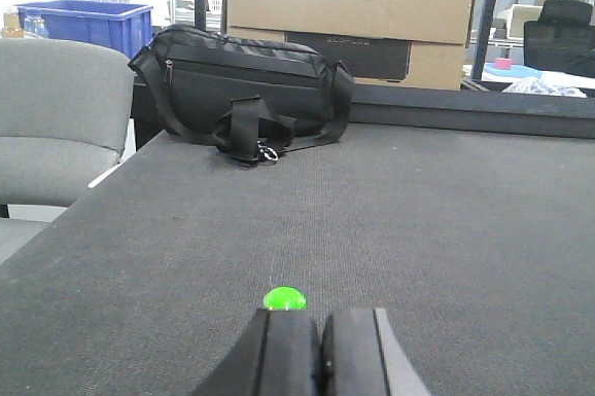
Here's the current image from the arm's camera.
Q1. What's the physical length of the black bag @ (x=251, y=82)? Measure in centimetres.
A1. About 34.7 cm.

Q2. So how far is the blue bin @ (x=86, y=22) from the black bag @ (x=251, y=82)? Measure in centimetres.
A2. About 90.2 cm.

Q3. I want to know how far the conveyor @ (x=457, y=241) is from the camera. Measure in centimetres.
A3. About 52.7 cm.

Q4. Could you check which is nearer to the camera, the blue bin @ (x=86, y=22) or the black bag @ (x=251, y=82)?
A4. The black bag.

